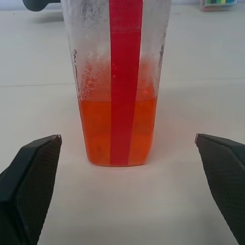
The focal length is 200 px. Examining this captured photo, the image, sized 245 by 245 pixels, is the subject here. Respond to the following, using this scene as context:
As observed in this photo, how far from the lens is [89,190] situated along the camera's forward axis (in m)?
0.112

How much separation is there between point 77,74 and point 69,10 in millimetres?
28

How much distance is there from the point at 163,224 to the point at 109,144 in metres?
0.050

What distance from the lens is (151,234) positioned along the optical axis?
9.4cm

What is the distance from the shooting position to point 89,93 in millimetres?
101

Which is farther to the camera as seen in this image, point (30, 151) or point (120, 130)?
point (120, 130)

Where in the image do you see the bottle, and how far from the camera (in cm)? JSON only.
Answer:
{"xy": [118, 81], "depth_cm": 9.9}

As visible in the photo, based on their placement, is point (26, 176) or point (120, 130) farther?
point (120, 130)

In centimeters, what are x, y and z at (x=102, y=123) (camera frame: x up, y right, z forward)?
(-0.1, -1.1, 11.1)

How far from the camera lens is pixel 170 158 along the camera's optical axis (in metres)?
0.133

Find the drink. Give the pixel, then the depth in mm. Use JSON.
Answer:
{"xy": [95, 128], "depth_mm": 112}

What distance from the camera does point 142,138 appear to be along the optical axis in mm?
119

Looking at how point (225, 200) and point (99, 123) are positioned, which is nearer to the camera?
point (225, 200)

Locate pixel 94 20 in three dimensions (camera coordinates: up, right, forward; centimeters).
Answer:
(4.2, -1.1, 8.2)

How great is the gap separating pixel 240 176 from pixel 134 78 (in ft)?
0.196

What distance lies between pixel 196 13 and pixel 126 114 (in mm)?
434

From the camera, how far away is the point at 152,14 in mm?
83

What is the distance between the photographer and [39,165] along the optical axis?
0.236 feet

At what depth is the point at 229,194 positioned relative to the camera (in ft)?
0.245
